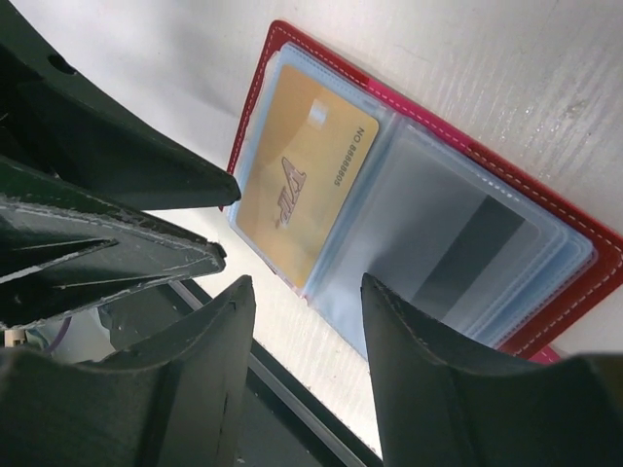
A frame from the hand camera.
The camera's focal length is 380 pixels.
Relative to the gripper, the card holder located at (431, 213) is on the right.
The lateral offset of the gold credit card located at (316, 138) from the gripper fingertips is 0.3 centimetres to the right.
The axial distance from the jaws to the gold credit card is 5.2 centimetres.
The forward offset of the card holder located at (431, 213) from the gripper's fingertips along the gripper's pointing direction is 1.1 centimetres.
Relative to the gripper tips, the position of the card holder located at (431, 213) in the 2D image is higher.
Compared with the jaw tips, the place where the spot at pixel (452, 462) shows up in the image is lower.
